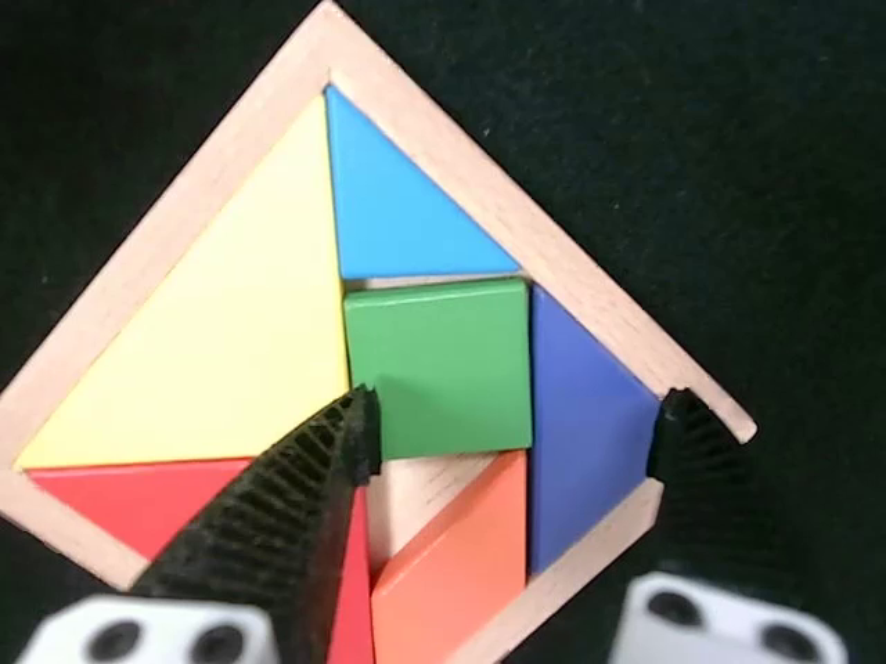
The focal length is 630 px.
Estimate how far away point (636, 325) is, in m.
0.134
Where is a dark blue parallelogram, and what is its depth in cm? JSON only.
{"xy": [582, 429], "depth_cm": 13.8}
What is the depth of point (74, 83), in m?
0.115
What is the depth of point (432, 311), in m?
0.125
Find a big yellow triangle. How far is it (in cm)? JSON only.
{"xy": [222, 332], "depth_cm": 12.7}
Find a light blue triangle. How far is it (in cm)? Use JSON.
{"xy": [393, 209], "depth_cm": 12.3}
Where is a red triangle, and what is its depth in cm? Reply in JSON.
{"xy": [123, 497], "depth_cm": 13.1}
